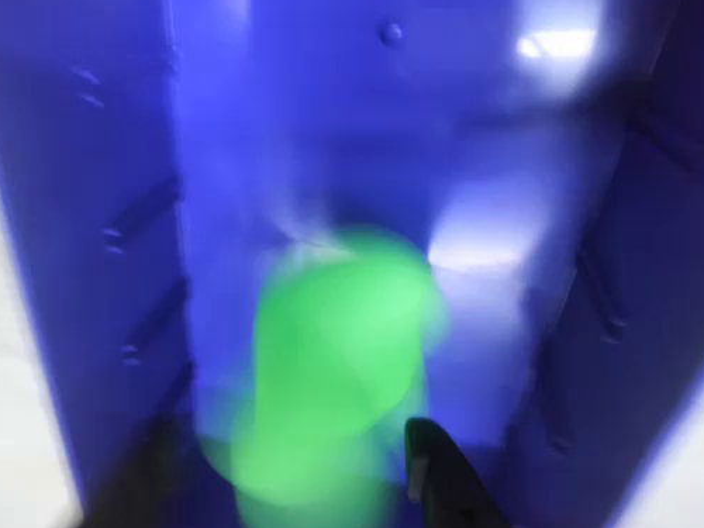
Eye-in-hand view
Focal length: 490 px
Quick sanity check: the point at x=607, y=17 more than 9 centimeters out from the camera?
yes
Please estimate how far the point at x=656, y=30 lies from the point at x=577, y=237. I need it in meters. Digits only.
0.053
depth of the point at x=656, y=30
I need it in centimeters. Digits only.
12.7
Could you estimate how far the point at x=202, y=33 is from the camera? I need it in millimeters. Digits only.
142
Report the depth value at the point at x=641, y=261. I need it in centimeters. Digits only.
11.5
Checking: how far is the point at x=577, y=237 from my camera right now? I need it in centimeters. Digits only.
14.6
